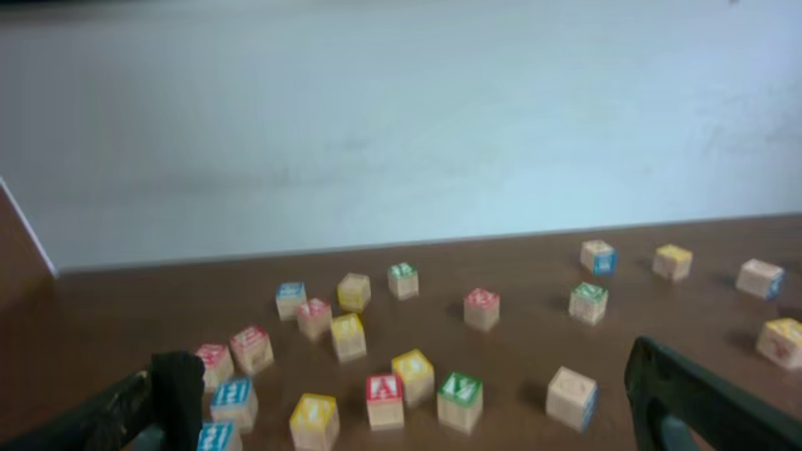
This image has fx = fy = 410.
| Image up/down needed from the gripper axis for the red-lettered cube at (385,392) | Down. |
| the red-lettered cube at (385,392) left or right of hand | Left. |
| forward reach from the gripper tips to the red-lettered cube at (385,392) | 18.0 cm. |
